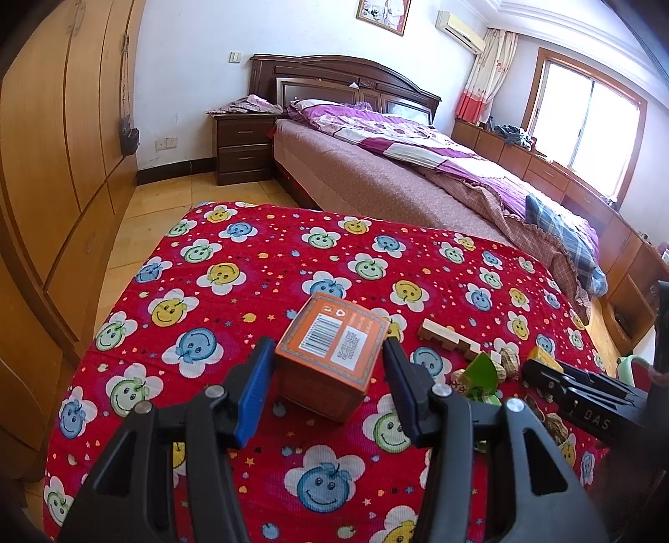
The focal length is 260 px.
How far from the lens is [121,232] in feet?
3.52

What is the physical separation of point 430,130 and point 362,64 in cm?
94.0

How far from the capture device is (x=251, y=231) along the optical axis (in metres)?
0.26

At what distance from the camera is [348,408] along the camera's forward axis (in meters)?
0.11

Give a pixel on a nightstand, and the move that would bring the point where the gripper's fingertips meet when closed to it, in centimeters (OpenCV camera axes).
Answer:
(243, 146), offset (-60.1, -91.8, 138.9)

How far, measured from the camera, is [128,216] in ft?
3.92

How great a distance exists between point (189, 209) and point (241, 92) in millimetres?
1027

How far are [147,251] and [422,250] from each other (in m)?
1.23

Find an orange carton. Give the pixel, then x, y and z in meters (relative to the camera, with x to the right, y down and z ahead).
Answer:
[330, 356], at (-0.001, 0.034, 0.107)

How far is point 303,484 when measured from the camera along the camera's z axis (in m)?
0.10

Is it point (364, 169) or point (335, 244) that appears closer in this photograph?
point (335, 244)

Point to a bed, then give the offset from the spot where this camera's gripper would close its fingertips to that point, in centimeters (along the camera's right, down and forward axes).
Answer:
(415, 172), offset (34.8, -46.3, 83.5)

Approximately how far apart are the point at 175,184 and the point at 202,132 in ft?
1.48

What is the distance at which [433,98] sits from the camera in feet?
7.33

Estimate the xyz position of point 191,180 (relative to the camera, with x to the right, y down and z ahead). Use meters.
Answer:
(-1.062, -0.725, 1.638)

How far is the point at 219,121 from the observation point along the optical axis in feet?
4.34

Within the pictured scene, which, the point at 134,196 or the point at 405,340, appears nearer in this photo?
the point at 405,340

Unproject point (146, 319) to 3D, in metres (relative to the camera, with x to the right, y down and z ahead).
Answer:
(-0.138, 0.032, 0.152)

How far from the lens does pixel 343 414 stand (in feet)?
0.38

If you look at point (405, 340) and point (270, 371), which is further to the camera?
point (405, 340)
